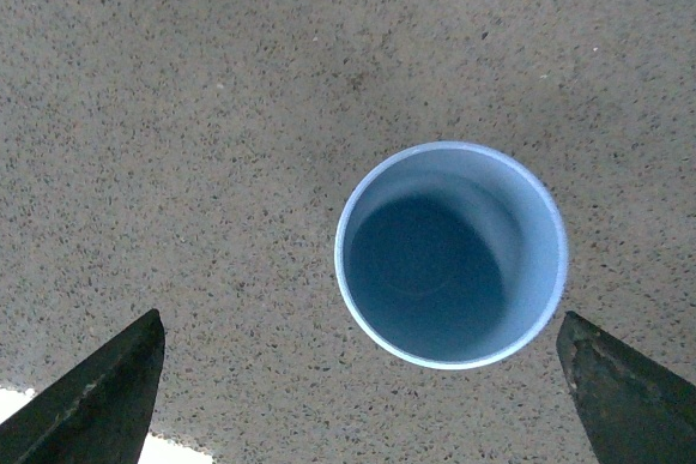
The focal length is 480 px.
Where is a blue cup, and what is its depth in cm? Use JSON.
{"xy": [452, 245], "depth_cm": 26.2}
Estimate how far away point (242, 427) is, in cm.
26.7
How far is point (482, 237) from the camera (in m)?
0.24
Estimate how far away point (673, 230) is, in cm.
25.3
